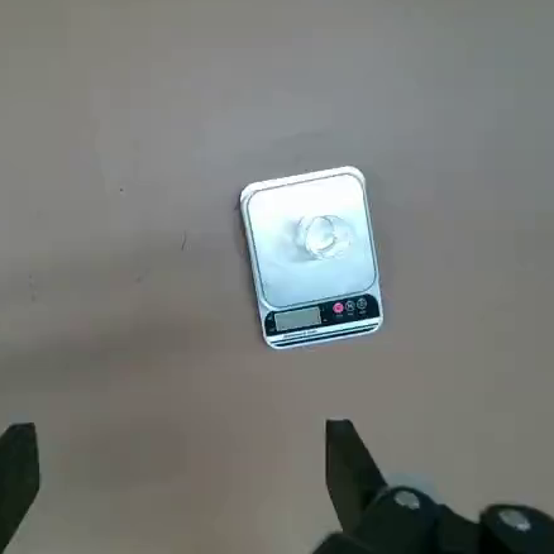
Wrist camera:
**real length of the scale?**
About 0.201 meters

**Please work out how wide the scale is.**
About 0.143 meters

